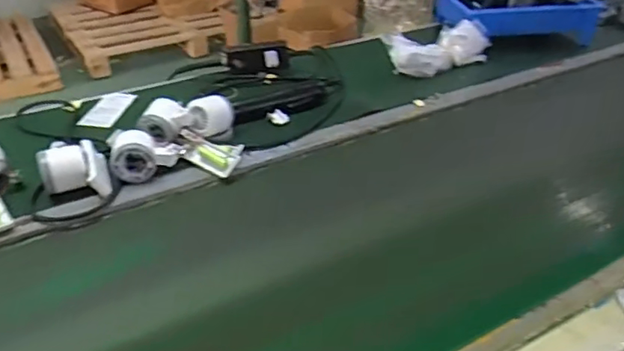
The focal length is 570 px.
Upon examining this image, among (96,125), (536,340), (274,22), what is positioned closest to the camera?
(536,340)

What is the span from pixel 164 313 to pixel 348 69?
0.641 metres

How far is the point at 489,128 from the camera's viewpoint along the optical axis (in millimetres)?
963

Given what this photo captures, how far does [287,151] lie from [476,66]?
18.18 inches

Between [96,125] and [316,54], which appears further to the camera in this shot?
[316,54]

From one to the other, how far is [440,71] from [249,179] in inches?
17.76

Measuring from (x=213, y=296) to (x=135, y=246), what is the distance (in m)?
0.145

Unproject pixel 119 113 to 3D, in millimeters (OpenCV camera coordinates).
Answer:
(-328, -106, 961)

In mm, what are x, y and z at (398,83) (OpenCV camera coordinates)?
(162, -173, 1056)

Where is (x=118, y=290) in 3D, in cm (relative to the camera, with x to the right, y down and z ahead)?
(-21.8, 13.0, 63.8)

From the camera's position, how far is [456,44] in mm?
1101

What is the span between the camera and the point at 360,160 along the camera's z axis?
85.6 centimetres

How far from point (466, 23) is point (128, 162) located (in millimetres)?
697

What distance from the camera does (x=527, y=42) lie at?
1137mm

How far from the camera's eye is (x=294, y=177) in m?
0.828

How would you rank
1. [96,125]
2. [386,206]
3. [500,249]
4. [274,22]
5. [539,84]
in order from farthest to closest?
1. [274,22]
2. [539,84]
3. [96,125]
4. [386,206]
5. [500,249]

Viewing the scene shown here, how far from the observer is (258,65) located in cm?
106.5

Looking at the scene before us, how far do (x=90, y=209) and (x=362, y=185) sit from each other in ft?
1.214

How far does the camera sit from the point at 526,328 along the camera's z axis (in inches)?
22.16

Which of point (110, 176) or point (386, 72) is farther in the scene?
point (386, 72)

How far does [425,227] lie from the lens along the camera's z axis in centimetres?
73.2

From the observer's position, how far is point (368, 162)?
0.854 m

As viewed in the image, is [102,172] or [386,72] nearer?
[102,172]
